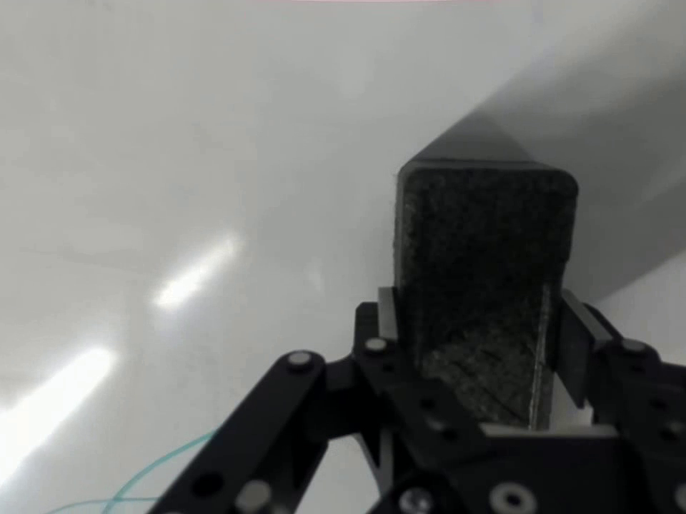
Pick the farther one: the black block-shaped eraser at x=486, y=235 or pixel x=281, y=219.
The more distant is pixel x=281, y=219.
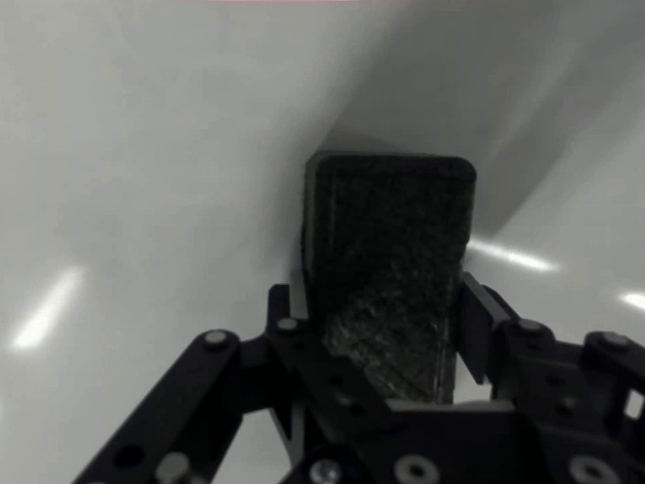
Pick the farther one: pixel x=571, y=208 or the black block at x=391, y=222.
The more distant is pixel x=571, y=208.
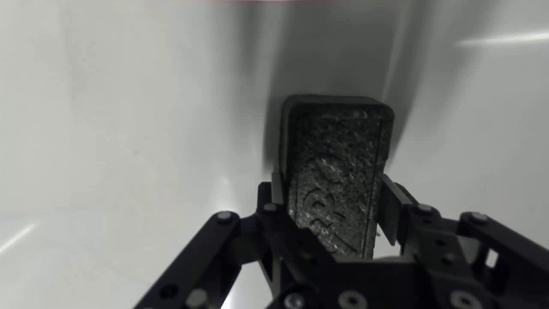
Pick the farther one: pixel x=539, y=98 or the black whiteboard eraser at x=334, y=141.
The more distant is pixel x=539, y=98.
